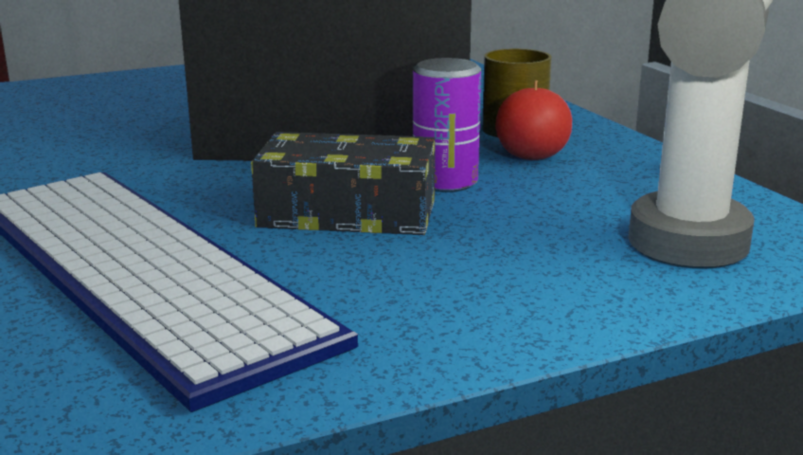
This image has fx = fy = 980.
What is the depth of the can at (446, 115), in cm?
96.5
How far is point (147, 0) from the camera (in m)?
4.474
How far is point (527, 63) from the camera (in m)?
1.096
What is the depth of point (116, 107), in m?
1.263
